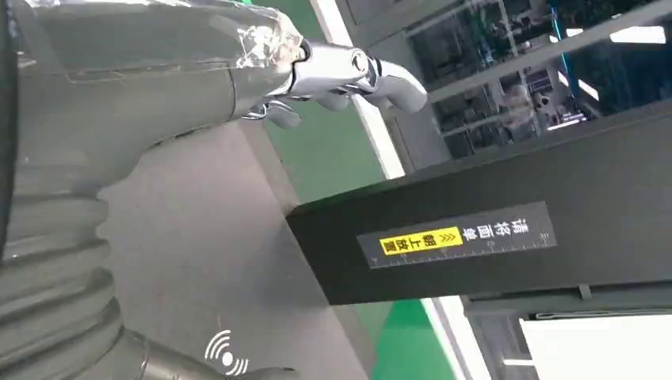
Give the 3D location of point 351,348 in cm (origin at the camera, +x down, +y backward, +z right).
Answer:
(23.9, -51.4, 1.6)

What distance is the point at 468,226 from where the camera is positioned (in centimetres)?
35.2

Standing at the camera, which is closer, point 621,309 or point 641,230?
point 641,230

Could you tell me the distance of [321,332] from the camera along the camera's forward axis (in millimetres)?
467

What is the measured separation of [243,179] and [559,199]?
0.332 meters

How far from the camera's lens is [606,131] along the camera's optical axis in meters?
0.271

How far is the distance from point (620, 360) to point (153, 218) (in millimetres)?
3055

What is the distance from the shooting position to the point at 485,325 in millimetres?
2986

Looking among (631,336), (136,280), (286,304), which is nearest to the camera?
(136,280)

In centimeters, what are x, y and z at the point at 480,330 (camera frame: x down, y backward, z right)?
(124.8, -301.9, 125.1)

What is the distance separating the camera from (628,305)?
88.70 inches

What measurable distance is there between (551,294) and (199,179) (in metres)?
3.031

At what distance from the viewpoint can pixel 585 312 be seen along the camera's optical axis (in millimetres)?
2356

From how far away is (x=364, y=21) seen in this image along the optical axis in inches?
93.50

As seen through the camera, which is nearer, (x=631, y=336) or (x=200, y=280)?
(x=200, y=280)

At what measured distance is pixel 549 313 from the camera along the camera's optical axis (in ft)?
8.178

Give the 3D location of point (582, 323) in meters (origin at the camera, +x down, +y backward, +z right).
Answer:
(0.914, -2.318, 1.666)

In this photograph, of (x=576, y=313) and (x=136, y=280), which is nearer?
(x=136, y=280)

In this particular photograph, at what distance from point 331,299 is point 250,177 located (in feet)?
0.681

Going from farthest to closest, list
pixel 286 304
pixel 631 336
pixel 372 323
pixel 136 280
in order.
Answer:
1. pixel 631 336
2. pixel 372 323
3. pixel 286 304
4. pixel 136 280

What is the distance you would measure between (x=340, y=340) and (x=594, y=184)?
0.377m

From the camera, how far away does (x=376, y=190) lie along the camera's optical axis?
389 mm

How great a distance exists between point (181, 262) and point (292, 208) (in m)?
0.193
